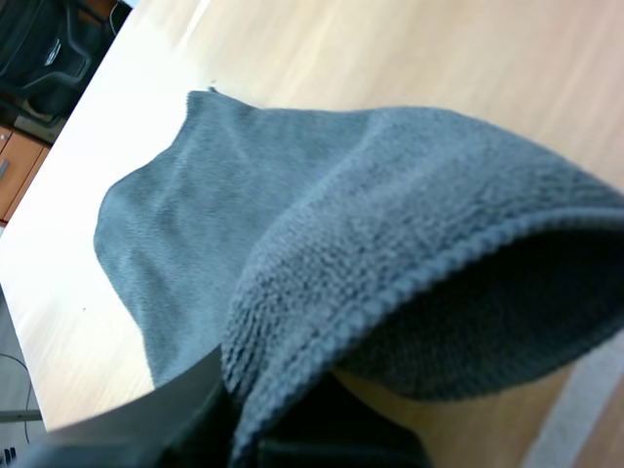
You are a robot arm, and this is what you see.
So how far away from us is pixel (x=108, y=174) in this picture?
It's about 15.9 in away.
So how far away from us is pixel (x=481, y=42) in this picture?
It's about 7.4 in away.
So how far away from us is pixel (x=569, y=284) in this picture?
It's about 4.5 in away.
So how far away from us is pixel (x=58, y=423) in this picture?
It's about 12.2 in away.
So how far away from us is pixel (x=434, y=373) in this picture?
It's about 4.8 in away.
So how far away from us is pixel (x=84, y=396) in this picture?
It's about 11.8 in away.
